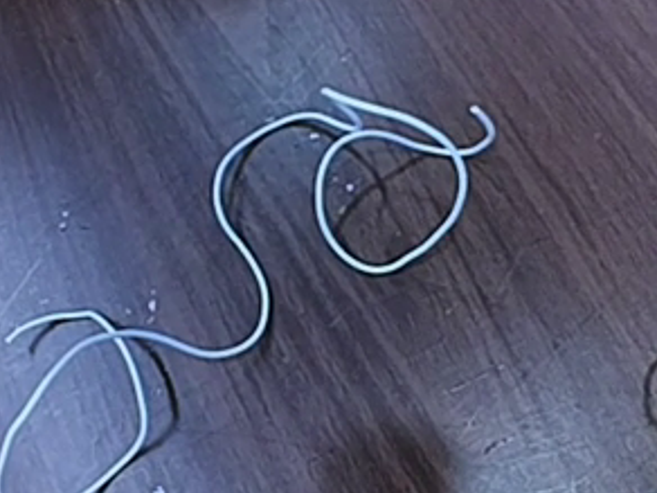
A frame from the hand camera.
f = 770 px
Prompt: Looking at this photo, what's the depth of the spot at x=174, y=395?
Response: It's roughly 23 cm from the lens.

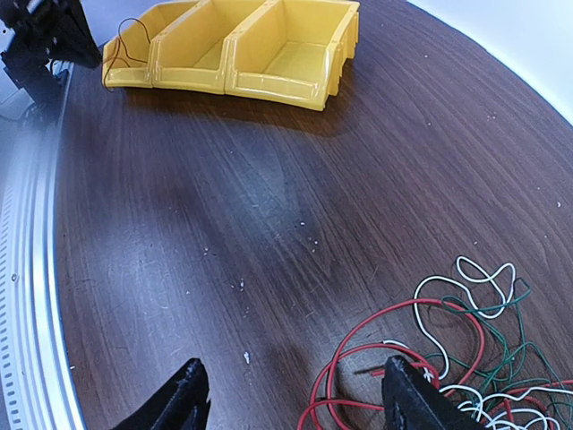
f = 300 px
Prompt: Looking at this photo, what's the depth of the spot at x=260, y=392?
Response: It's roughly 20 cm from the lens.

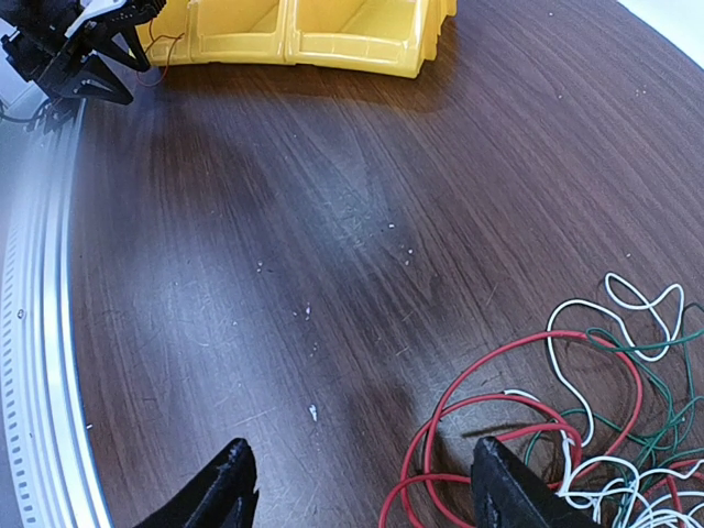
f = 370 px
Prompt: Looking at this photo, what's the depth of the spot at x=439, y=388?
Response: It's roughly 19 cm from the lens.

